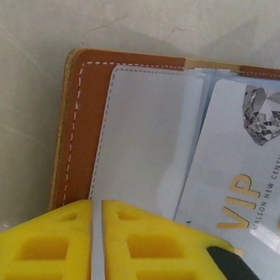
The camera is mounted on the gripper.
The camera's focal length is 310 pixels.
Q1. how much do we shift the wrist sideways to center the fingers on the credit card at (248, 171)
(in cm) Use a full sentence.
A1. With respect to the gripper tips, the lateral displacement of the credit card at (248, 171) is 6.0 cm right.

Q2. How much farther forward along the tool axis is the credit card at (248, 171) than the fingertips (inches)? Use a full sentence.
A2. The credit card at (248, 171) lies ahead of the gripper tips, along the gripper axis, by 1.1 in.

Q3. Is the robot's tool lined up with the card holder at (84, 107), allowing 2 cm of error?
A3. No.

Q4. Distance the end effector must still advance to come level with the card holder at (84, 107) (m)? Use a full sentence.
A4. The card holder at (84, 107) lies ahead of the gripper tips, along the gripper axis, by 0.006 m.

